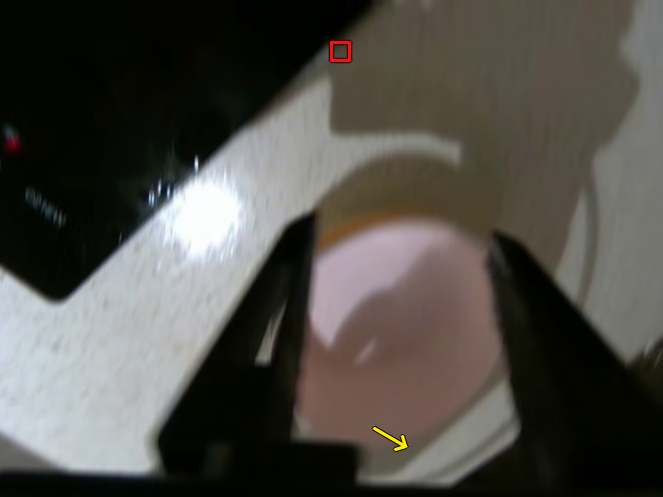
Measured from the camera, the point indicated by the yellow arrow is 33.1 cm away.
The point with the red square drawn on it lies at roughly 22.6 cm from the camera.
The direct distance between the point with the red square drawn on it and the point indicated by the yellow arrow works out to 27.4 cm.
